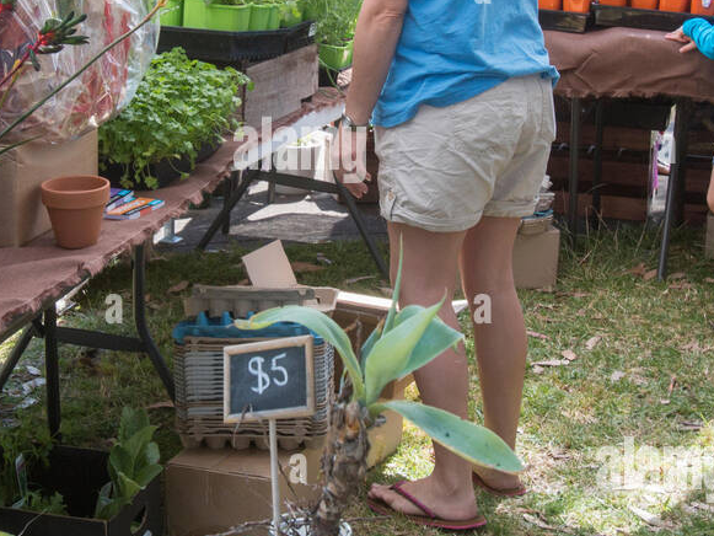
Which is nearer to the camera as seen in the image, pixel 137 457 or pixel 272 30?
pixel 137 457

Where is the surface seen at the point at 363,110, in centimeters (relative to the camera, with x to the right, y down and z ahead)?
(1, -36, 313)

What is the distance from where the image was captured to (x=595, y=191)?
568cm

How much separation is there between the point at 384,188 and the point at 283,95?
55.2 inches

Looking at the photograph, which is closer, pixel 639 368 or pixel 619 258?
pixel 639 368

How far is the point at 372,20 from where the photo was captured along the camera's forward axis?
3028 millimetres

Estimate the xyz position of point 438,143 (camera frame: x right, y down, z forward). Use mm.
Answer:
(177, -274, 3061)

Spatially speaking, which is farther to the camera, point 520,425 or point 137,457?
point 520,425

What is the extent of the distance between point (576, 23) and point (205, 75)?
6.10ft

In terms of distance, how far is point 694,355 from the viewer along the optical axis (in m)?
4.60

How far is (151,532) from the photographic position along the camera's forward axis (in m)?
3.19

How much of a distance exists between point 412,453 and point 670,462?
70 cm

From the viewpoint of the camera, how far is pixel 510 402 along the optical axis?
11.6ft

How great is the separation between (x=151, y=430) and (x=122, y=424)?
8 cm

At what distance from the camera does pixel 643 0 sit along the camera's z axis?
512cm

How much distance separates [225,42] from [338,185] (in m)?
0.99

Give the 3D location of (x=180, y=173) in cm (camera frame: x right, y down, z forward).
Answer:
(-47, -25, 366)

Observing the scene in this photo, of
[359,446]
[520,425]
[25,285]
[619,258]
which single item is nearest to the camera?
[359,446]

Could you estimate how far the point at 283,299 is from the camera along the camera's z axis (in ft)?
12.4

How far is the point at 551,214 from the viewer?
5.25 metres

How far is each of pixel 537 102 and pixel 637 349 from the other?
1.70 m

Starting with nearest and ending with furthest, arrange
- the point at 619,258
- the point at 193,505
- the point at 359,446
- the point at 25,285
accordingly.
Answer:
the point at 359,446 → the point at 25,285 → the point at 193,505 → the point at 619,258

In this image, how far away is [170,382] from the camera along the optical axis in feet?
12.4
